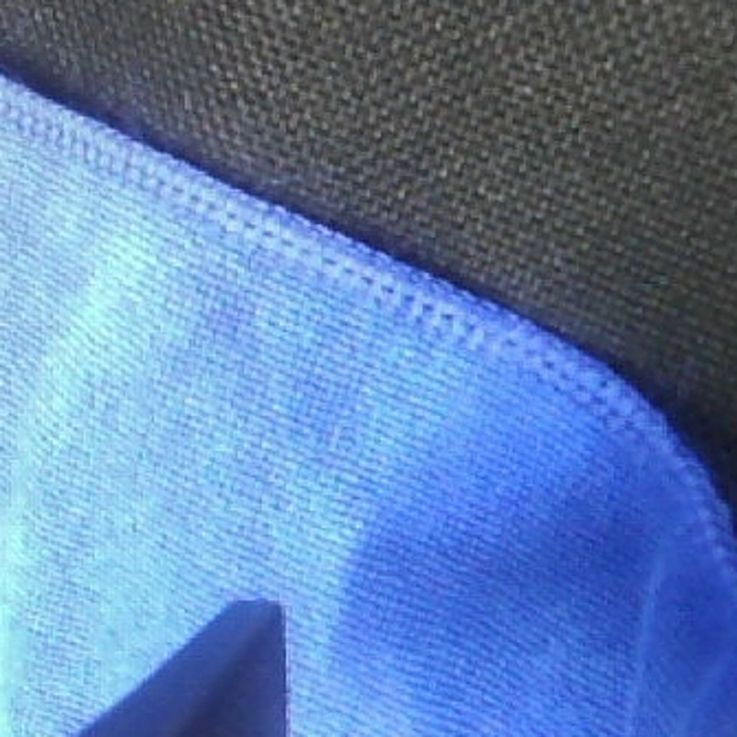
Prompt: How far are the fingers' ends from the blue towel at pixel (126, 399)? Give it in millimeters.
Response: Looks like 59 mm.

